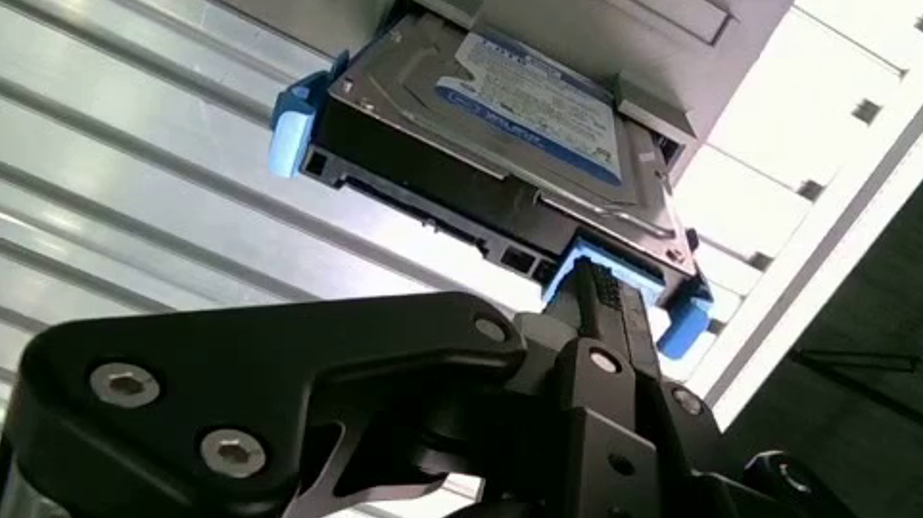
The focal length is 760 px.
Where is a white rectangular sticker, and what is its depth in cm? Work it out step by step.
Location: (520, 94)
Opposite edges: (456, 58), (616, 142)
Apparent size = sqrt((616 - 456)**2 + (142 - 58)**2) = 181 px
True size ~ 5.7 cm
Depth = focal length * true size / apparent size = 760 * 5.7 / 181 = 23.9 cm
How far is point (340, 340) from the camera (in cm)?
9.7
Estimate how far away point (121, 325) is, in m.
0.081
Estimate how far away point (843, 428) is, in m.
1.395
